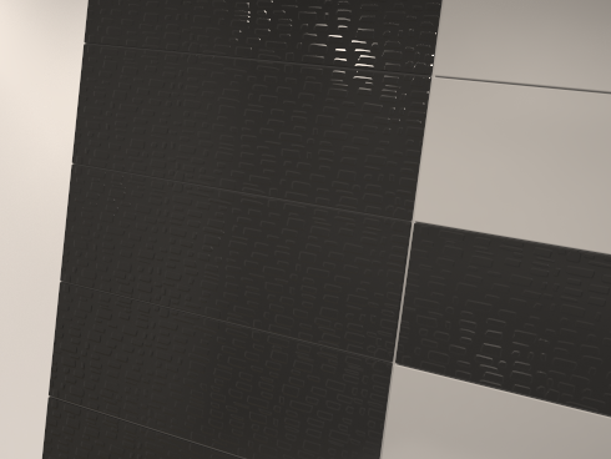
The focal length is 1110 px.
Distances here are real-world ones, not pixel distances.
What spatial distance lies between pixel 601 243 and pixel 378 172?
46cm

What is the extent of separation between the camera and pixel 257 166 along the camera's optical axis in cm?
232

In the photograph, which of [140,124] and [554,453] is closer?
[554,453]

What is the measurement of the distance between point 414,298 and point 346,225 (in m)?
0.21

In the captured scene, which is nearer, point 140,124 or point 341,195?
point 341,195

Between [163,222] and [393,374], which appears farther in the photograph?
[163,222]

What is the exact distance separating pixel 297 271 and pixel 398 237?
0.24 m

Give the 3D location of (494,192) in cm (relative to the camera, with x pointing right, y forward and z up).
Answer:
(35, 204, 7)

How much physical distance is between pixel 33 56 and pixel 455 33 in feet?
8.53

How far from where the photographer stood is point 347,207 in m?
2.21

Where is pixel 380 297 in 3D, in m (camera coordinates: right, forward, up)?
(0.15, 2.17, -0.13)

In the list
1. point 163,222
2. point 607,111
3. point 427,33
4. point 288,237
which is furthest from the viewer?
point 163,222

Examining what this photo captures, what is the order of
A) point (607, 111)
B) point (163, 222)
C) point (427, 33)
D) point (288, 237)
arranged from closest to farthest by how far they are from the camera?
point (607, 111)
point (427, 33)
point (288, 237)
point (163, 222)

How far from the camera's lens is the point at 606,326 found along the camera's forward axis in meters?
1.94

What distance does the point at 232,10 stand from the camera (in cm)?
234

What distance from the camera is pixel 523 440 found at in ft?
6.64

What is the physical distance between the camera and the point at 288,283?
2282 millimetres

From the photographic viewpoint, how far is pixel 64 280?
2.61 m

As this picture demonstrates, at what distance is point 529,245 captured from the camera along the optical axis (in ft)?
6.59

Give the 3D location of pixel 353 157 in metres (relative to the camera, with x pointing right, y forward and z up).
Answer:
(0.10, 2.20, 0.14)

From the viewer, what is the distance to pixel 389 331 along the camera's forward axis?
7.10 ft

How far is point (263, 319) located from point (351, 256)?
0.25m

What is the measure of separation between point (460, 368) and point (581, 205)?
38cm
